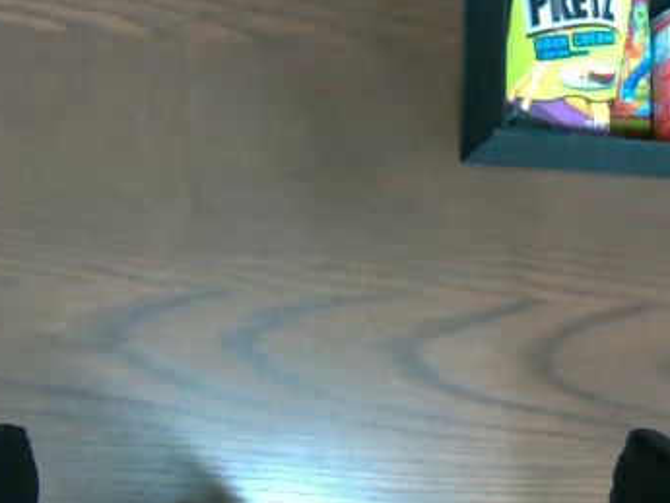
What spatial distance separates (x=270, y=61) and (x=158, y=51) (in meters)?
0.08

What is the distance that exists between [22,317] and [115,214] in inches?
3.65

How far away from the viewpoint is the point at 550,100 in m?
0.40

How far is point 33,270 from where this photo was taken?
426 millimetres

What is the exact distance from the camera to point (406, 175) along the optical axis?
0.45 m

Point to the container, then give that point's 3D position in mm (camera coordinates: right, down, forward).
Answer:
(634, 158), at (200, -63, 424)

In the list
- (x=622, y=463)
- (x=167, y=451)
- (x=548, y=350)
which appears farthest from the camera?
(x=548, y=350)

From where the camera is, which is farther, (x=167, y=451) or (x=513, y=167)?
(x=513, y=167)

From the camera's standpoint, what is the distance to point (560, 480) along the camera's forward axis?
0.44 meters

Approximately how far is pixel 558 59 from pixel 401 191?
13.4cm

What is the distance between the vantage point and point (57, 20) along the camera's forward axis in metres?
0.45

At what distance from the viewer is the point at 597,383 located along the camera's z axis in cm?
44.9

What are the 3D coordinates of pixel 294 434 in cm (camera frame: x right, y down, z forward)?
(-2.8, 12.3, 42.8)

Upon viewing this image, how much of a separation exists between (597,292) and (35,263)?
394mm

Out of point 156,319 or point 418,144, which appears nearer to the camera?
point 156,319

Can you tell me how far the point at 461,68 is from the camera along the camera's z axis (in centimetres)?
46.6

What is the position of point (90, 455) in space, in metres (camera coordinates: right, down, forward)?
(-0.162, 0.135, 0.416)

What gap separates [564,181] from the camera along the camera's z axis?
1.522ft
